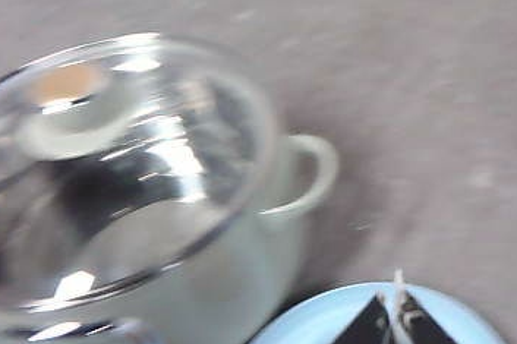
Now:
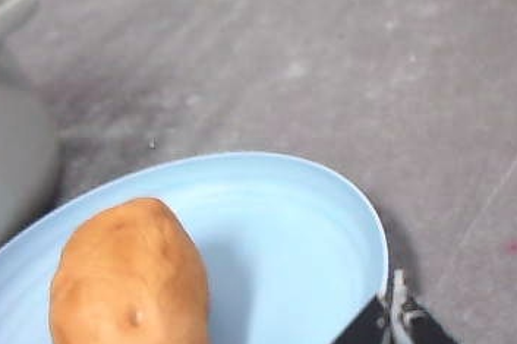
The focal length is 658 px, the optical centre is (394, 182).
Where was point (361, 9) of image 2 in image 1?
out of view
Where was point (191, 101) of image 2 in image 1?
[395, 184]
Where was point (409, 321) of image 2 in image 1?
on the gripper
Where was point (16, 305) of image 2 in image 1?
out of view
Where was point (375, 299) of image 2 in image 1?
on the gripper
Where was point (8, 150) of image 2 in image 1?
[284, 257]
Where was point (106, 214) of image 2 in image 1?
out of view
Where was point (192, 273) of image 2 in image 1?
out of view
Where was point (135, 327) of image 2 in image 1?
out of view
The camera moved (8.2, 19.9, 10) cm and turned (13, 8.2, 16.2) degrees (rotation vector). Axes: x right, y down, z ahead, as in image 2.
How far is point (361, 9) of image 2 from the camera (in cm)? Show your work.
In image 1: out of view, so can't triangulate
Depth by eye: about 54.2 cm
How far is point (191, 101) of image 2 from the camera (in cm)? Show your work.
In image 1: (395, 184)
Lens distortion: small
Without the rotation = (395, 184) rotated by (-13, -8.2, -16.2) degrees = (322, 348)
Parallax in y = 348 - 101 = 247 px
Pixels from centre = 348 - 182 = 166 px
Depth = (focal length * move down - pixels from centre * move ahead) / parallax = (658 * 19.9 - 166 * 10) / 247 = (13094.2 - 1660) / 247 = 11434.2 / 247 = 46.3 cm
